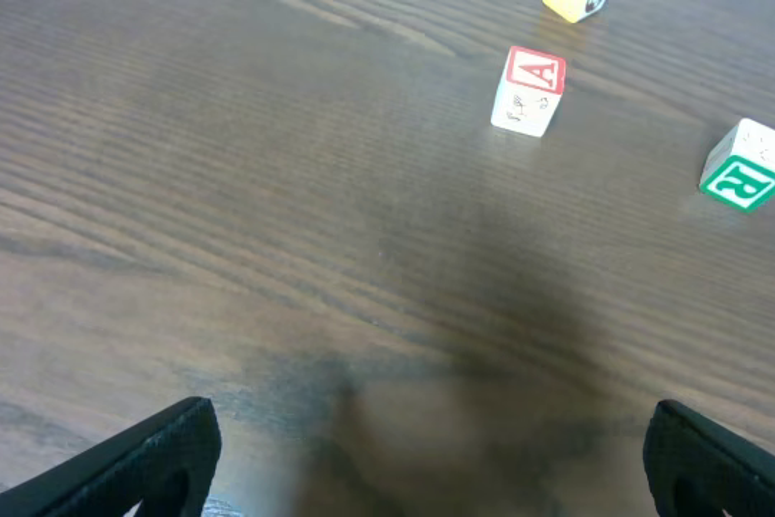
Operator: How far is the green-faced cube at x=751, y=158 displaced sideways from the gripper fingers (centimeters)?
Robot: Something like 15.9 centimeters right.
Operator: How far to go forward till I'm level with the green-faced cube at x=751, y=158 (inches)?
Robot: I'd say 6.1 inches.
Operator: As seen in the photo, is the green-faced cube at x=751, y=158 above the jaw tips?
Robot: Yes.
